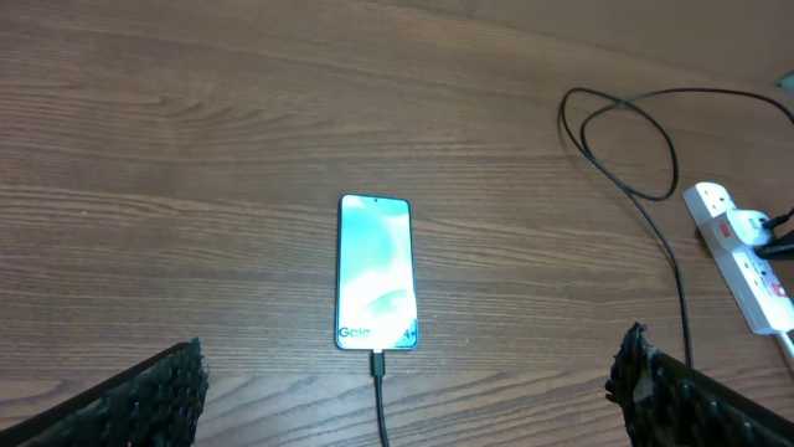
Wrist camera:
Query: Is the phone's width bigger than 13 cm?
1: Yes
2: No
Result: 2
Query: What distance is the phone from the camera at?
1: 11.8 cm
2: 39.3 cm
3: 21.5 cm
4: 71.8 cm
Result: 2
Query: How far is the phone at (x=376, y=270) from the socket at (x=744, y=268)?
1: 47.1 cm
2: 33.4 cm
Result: 1
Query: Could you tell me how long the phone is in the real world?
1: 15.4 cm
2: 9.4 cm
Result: 1
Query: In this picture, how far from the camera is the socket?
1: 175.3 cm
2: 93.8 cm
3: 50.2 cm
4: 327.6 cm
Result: 3
